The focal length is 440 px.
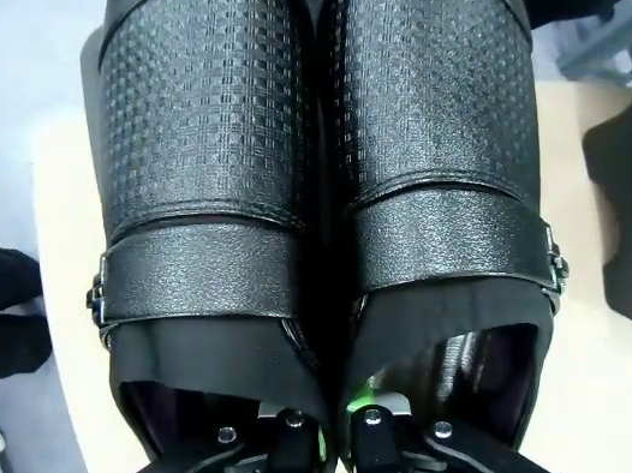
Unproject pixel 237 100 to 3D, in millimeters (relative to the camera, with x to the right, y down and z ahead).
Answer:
(-21, -37, 113)

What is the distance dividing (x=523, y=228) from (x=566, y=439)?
1.137ft

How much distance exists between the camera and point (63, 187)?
0.309m

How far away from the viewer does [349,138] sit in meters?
0.121

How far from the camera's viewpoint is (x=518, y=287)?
4.01 inches

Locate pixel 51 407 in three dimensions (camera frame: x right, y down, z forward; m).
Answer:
(-0.858, 0.539, 1.143)

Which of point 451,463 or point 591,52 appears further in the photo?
point 591,52

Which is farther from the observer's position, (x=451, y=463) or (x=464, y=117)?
(x=464, y=117)

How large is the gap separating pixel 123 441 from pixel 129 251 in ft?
0.908

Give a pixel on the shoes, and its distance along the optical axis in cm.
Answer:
[312,169], 12.5 cm

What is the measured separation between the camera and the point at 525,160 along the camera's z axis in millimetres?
118

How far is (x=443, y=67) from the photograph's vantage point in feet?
0.373

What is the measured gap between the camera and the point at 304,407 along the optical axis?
9.9 centimetres

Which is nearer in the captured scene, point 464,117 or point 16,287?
point 464,117

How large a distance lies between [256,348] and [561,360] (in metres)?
0.341

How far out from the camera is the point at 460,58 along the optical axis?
11.5 cm

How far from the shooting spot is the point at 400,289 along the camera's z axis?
0.103m

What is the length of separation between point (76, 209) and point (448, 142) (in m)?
0.300
